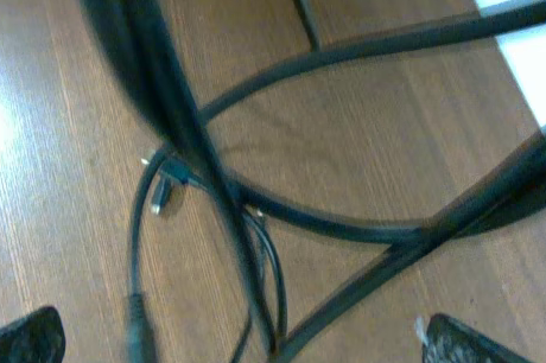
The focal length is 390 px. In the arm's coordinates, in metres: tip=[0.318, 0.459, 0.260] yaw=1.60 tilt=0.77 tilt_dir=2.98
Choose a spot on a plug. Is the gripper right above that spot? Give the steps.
Plug: pixel (140, 333)
Where the gripper would land: (194, 320)
Offset right in the image ≈ -0.046 m
Offset up in the image ≈ -0.012 m
Image right, in the arm's axes = (cos(yaw), sin(yaw)) = (cos(1.60), sin(1.60)) = (-0.029, 1.000)
Image up, in the arm's axes = (-sin(yaw), cos(yaw)) = (-1.000, -0.029)
Move = offset right × image right + offset up × image up = -0.046 × (-0.029, 1.000) + (-0.012) × (-1.000, -0.029) = (0.013, -0.046) m
Goal = tip + move = (0.318, 0.459) + (0.013, -0.046) = (0.331, 0.413) m
Distance to move = √(0.013² + (-0.046)²) = 0.048 m
Lined up (within 0.02 m)? 0.048 ≥ 0.02, so no
